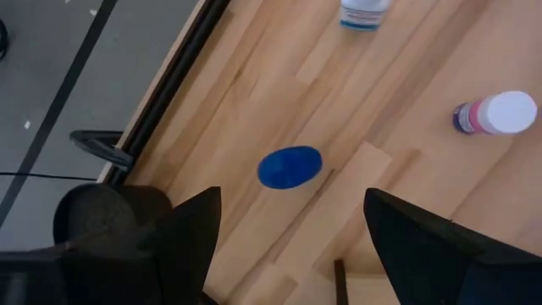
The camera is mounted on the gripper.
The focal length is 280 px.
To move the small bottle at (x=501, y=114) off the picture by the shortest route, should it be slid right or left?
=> right
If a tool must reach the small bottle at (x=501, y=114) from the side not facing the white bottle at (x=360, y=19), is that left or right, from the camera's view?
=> right
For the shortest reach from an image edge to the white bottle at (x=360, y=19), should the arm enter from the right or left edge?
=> right
